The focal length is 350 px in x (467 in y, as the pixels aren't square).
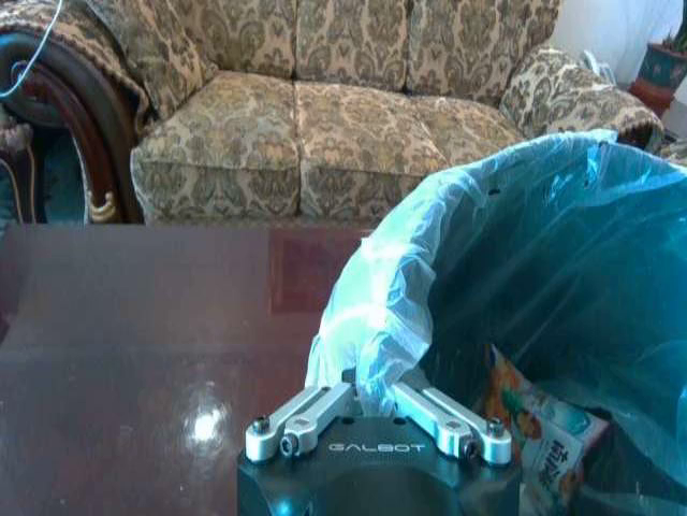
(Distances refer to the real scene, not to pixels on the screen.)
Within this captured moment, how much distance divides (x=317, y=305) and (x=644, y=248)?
503mm

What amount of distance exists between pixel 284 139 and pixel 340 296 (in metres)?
1.049

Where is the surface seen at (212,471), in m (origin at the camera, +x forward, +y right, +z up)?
(0.455, -0.178, -0.208)

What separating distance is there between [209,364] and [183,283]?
0.540 feet

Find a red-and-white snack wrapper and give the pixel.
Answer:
[540, 432]

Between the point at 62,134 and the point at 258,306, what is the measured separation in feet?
2.870

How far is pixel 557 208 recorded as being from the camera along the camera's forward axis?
25.3 centimetres

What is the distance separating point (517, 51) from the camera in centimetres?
169.3

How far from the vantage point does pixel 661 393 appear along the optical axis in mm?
260

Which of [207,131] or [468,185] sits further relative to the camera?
[207,131]

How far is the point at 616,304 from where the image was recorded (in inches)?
10.74

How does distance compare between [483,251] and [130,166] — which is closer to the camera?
[483,251]

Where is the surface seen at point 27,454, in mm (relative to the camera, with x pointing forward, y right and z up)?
(436, -402, -184)

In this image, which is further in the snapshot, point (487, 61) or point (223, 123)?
point (487, 61)

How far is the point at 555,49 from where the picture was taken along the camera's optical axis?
66.70 inches

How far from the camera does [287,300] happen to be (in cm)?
66.5

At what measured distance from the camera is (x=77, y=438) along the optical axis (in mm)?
457

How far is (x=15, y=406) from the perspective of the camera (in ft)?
1.547
